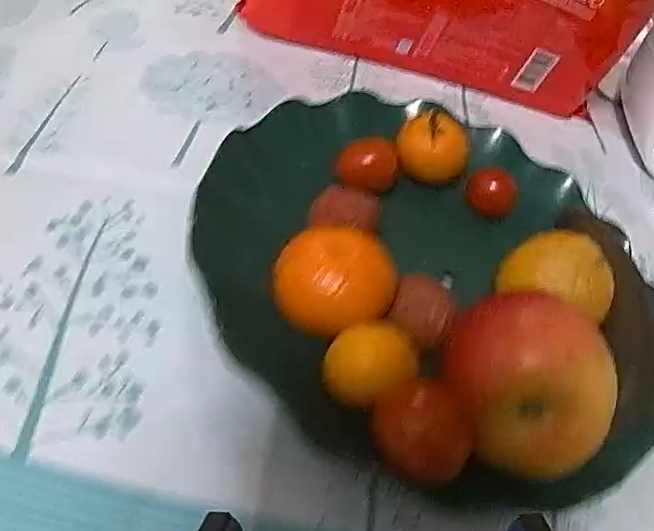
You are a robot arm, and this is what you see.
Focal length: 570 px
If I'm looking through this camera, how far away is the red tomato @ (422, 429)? Around 175 mm.
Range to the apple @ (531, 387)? 180 mm, roughly.
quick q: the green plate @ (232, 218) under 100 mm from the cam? No
